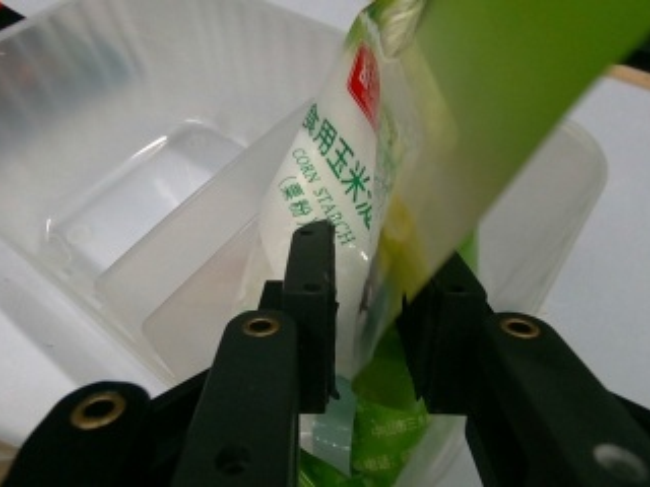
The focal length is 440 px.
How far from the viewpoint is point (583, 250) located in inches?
8.96

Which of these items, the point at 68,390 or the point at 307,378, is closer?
the point at 307,378

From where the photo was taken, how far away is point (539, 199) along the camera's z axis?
16.2cm

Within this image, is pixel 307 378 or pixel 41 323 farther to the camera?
pixel 41 323

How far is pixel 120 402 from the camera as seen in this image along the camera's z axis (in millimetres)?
60

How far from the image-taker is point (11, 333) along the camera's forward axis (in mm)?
209

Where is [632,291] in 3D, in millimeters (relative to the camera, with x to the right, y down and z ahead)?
(150, 23, 214)

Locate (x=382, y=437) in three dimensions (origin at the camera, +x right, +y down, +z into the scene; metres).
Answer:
(0.015, 0.051, 0.116)

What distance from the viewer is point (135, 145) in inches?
10.47

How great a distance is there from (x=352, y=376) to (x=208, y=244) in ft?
0.299

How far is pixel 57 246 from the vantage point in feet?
0.774

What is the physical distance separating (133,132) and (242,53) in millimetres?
84

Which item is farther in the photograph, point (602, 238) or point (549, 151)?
point (602, 238)

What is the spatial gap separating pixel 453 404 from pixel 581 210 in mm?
83

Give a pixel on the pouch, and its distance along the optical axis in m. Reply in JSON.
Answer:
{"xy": [354, 173], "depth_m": 0.116}

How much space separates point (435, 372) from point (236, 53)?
207mm

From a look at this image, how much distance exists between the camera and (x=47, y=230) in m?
0.241

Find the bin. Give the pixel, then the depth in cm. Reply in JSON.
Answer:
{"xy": [100, 153], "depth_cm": 24.9}

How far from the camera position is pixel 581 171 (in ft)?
0.473
